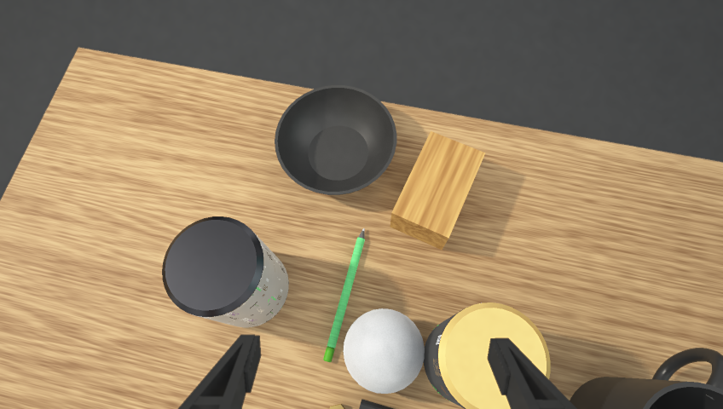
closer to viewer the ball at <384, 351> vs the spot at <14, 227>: The ball at <384, 351>.
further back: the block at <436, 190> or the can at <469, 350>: The block.
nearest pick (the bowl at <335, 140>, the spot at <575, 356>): The spot at <575, 356>.
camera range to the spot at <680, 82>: 128.7cm.
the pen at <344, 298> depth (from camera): 41.6cm.
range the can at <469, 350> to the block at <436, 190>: 15.4cm.
